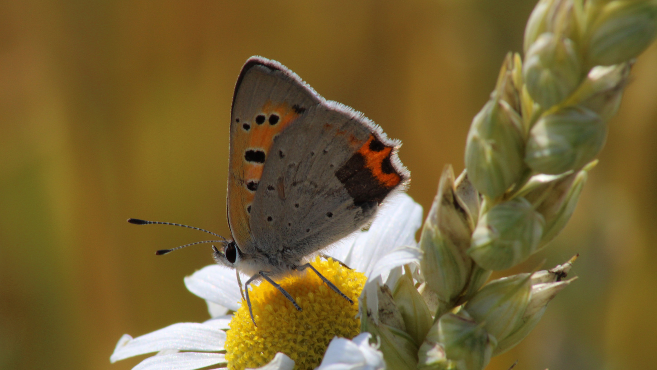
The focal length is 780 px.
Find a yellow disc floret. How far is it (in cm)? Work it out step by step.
Location: (293, 322)
Edges: (226, 357), (365, 279)
Size in the image = √((365 - 226)² + (357 - 279)²) = 159 px
Physical size ≈ 1.3 cm
Depth = focal length · physical size / size in the image = 780 · 1.3 / 159 = 6.4 cm
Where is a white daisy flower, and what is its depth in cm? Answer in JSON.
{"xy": [263, 344], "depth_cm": 6.3}
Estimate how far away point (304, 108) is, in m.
0.06
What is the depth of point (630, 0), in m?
0.04
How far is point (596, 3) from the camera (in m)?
0.04
